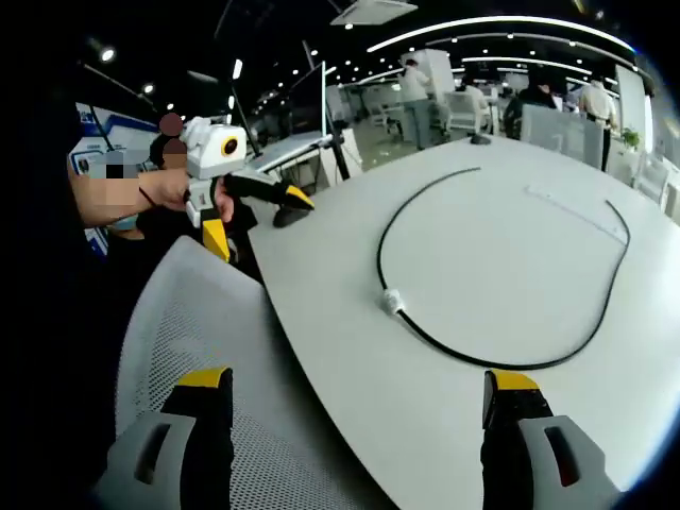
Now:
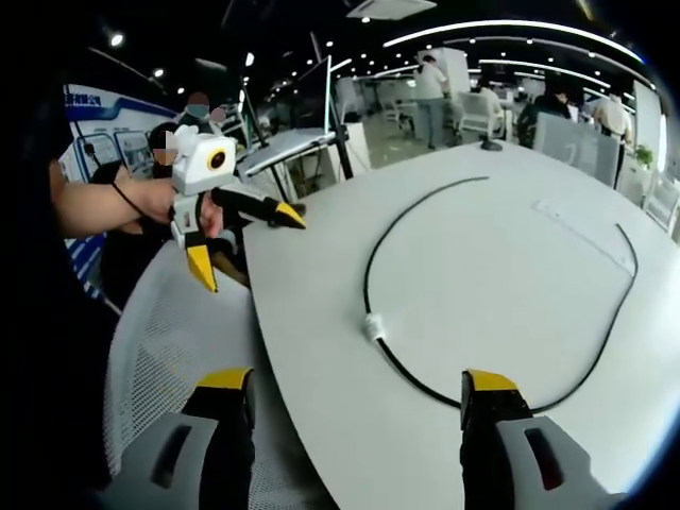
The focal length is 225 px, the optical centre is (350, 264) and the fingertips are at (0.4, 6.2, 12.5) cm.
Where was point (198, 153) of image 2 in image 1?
[212, 140]
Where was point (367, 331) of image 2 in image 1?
[387, 305]
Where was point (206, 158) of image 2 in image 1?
[220, 145]
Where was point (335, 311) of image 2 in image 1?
[352, 291]
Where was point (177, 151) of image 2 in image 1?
[189, 144]
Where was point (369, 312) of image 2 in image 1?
[386, 289]
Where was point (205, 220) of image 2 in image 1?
[218, 205]
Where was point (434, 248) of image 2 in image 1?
[438, 230]
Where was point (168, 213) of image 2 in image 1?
[183, 198]
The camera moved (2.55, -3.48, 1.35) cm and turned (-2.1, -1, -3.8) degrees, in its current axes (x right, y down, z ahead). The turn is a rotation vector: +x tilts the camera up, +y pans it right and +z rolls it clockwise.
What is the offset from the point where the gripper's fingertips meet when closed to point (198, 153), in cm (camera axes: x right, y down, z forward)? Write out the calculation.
Same point in image 1: (212, 140)
Lens distortion: too large to triangulate
Depth by eye ≈ 17.3 cm
Right of the camera ≈ -15.8 cm
Down from the camera ≈ -11.5 cm
Offset = (right, down, depth) - fingertips = (-15.8, -11.5, 17.3) - (0.4, 6.2, 12.5) = (-16.2, -17.7, 4.8) cm
Between the fingers? no
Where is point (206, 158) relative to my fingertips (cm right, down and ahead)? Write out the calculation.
Same point in image 1: (220, 145)
Lens distortion: too large to triangulate
Depth by eye ≈ 18.6 cm
Right of the camera ≈ -15.4 cm
Down from the camera ≈ -11.4 cm
Offset = (right, down, depth) - fingertips = (-15.4, -11.4, 18.6) - (0.4, 6.2, 12.5) = (-15.8, -17.6, 6.1) cm
Between the fingers? no
